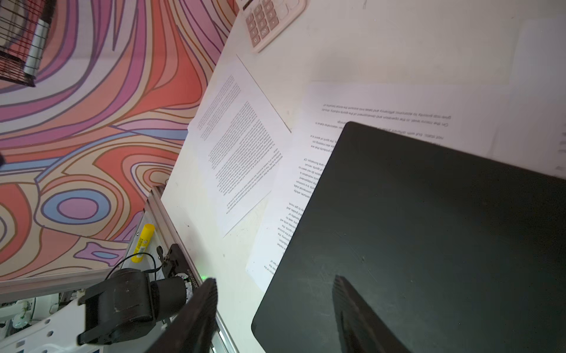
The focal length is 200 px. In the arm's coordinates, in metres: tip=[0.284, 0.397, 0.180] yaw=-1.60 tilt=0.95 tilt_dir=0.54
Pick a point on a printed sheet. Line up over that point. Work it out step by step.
Printed sheet: at (306, 183)
Where the gripper would land: (359, 259)
Offset right in the image ≈ -0.059 m
Offset up in the image ≈ 0.091 m
Image right, in the arm's axes = (cos(yaw), sin(yaw)) = (cos(-1.60), sin(-1.60)) = (-0.029, -1.000)
Image up, in the arm's axes = (-sin(yaw), cos(yaw)) = (1.000, -0.029)
Move = offset right × image right + offset up × image up = -0.059 × (-0.029, -1.000) + 0.091 × (1.000, -0.029) = (0.093, 0.056) m
Goal = tip + move = (0.284, 0.397) + (0.093, 0.056) = (0.377, 0.453) m
Length of the move = √(0.093² + 0.056²) = 0.109 m
Already lined up (within 0.02 m)? 0.109 ≥ 0.02, so no
